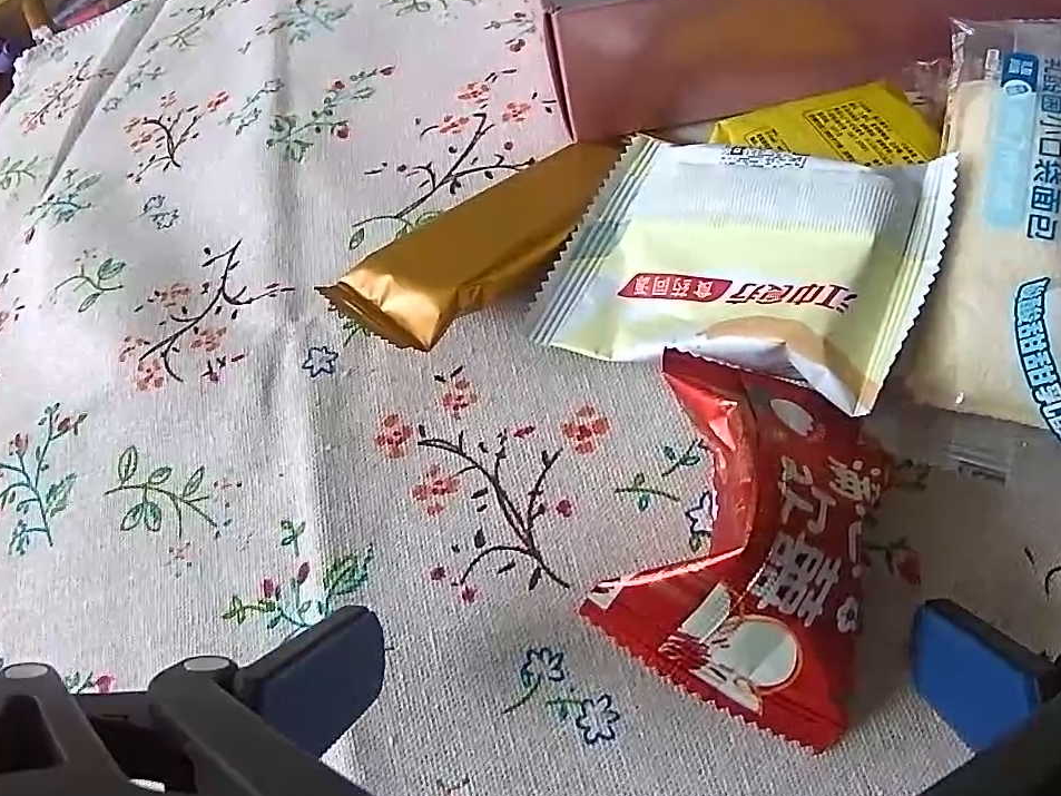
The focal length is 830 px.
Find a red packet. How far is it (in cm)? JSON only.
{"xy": [754, 543], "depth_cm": 12.8}
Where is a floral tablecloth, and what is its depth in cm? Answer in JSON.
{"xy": [208, 220], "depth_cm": 23.5}
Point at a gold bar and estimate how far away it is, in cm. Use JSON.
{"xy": [464, 248], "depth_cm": 19.0}
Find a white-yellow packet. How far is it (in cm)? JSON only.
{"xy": [754, 265], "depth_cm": 16.8}
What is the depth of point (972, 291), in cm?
15.3
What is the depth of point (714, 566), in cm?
12.9
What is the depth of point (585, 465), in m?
0.177
